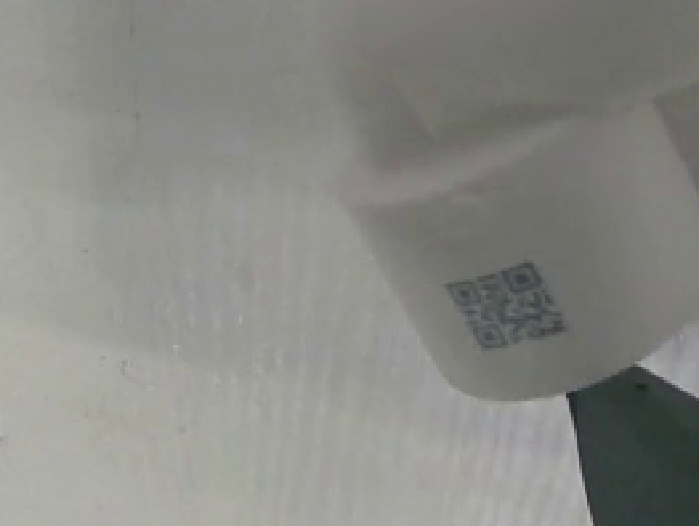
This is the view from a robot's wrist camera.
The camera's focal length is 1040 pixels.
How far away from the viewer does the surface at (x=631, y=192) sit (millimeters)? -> Roughly 107 millimeters.
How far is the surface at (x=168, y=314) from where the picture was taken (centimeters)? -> Roughly 17.9 centimeters.
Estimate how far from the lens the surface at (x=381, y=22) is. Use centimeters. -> Roughly 10.4 centimeters.
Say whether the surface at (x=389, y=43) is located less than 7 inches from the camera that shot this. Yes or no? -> Yes.
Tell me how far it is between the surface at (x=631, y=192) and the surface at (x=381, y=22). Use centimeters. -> Roughly 3.1 centimeters.
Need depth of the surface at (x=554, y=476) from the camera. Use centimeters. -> Roughly 17.6 centimeters.
